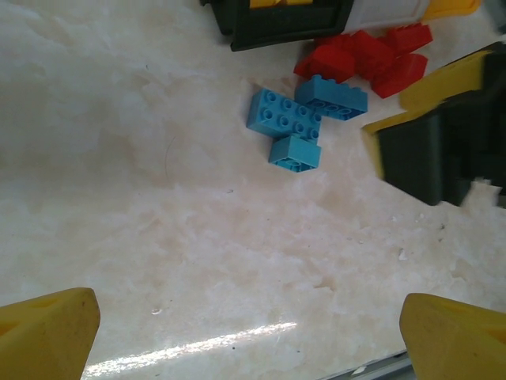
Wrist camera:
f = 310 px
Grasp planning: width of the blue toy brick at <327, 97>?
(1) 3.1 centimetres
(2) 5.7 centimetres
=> (1) 3.1 centimetres
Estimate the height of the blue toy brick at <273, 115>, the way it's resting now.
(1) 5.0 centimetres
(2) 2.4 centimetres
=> (2) 2.4 centimetres
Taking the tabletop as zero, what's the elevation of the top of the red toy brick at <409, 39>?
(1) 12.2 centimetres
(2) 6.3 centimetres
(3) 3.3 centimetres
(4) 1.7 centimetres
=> (3) 3.3 centimetres
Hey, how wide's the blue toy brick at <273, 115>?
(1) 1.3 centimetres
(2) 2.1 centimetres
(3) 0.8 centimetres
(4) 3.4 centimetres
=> (4) 3.4 centimetres
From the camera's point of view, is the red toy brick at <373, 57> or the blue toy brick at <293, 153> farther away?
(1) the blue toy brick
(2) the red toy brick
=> (2) the red toy brick
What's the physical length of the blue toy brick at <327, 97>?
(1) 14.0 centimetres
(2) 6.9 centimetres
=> (2) 6.9 centimetres
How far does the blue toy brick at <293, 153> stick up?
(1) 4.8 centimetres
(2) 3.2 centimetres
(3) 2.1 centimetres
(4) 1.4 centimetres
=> (2) 3.2 centimetres
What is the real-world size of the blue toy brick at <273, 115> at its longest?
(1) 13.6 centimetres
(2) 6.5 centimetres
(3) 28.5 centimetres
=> (2) 6.5 centimetres
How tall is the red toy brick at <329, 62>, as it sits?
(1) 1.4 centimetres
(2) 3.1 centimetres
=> (2) 3.1 centimetres
